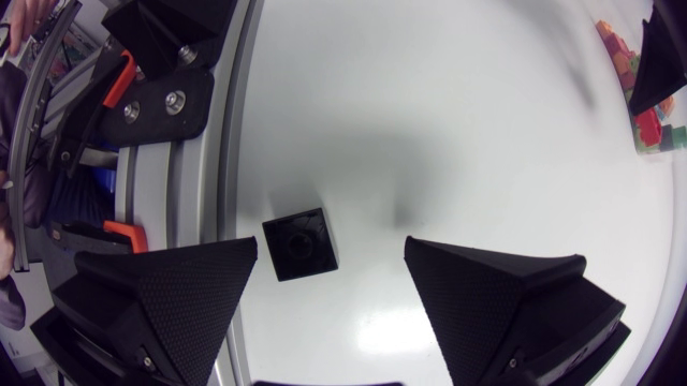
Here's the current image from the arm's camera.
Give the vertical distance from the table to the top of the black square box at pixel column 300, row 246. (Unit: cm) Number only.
2.2
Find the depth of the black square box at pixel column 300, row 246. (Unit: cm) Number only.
11.7
